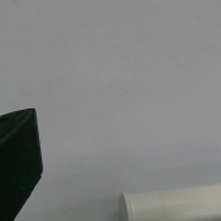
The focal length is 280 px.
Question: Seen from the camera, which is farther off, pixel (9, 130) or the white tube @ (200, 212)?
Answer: The white tube @ (200, 212)

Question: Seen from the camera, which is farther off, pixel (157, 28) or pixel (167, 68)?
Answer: Pixel (157, 28)

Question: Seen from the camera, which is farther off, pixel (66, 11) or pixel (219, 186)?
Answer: Pixel (66, 11)

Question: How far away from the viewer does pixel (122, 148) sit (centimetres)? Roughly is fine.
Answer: 19 centimeters

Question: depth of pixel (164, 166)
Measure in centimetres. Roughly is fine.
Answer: 18 centimeters

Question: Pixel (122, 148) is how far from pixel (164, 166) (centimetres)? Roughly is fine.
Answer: 3 centimeters

